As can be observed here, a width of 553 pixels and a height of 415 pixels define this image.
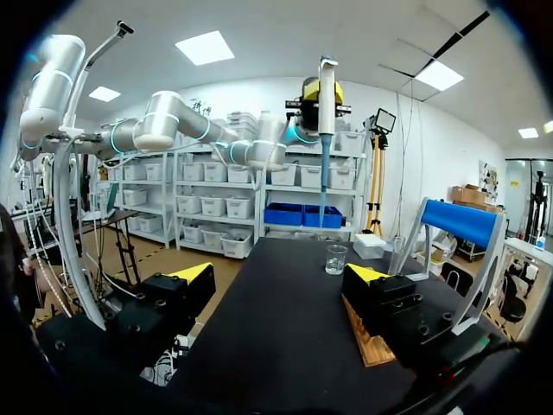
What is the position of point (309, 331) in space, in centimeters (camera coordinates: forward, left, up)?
(29.4, -5.9, -25.9)

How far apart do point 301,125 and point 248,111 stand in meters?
2.36

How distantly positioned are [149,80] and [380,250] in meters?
3.63

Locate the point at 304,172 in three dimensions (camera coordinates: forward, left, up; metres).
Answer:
(1.858, -0.251, 0.304)

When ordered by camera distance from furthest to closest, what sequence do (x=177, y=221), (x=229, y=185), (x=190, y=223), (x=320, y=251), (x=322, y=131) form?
(x=190, y=223)
(x=177, y=221)
(x=229, y=185)
(x=320, y=251)
(x=322, y=131)

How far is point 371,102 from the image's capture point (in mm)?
2228

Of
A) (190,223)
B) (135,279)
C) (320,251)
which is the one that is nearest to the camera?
(320,251)

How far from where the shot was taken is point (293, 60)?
1893 millimetres

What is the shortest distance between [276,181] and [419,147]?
2.42m

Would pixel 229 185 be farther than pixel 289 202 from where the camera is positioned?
No

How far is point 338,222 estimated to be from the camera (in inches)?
74.17

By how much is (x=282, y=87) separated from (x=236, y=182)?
1602 mm

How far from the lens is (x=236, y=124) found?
1941mm

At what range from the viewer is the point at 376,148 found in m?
1.67

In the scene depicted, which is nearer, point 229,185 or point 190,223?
point 229,185

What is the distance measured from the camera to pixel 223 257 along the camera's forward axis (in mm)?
2171

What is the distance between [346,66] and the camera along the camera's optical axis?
1829mm

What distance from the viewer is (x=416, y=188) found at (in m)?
2.31

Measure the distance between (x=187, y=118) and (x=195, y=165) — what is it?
174.4cm

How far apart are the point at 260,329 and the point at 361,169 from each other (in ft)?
7.37

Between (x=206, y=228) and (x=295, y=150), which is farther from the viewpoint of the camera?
(x=206, y=228)

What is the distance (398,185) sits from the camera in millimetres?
2330

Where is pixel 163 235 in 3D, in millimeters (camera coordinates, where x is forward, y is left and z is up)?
(2337, 1774, -513)
